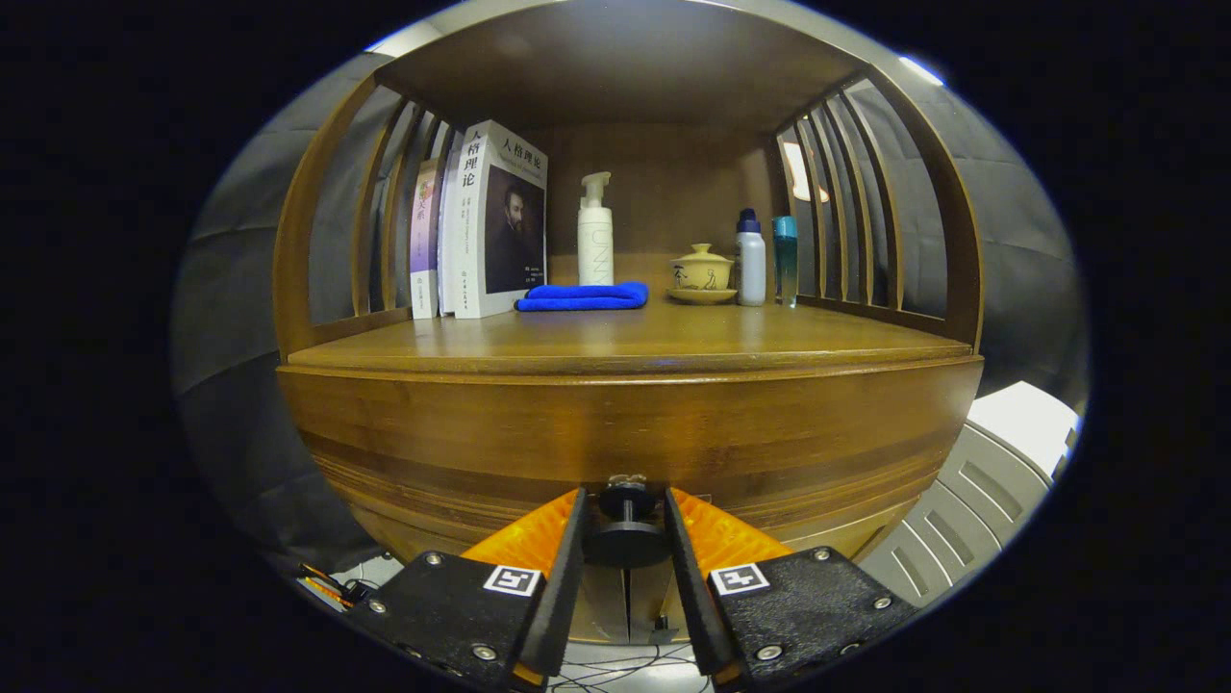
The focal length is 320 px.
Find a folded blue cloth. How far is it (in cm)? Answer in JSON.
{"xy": [583, 296], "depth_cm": 33.5}
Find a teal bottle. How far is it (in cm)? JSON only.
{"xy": [785, 255], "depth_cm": 37.1}
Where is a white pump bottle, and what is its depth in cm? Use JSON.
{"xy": [595, 231], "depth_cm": 35.7}
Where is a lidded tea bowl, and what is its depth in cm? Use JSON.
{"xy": [702, 271], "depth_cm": 34.8}
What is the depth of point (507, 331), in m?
0.204
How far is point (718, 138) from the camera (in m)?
0.398
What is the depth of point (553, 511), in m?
0.112
